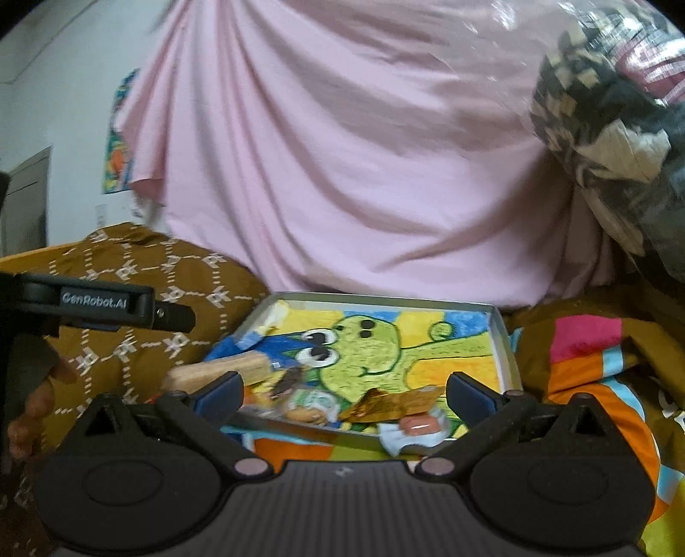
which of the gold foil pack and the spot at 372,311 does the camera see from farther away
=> spot at 372,311
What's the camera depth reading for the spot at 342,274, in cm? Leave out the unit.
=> 50.0
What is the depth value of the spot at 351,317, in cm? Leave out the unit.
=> 49.4
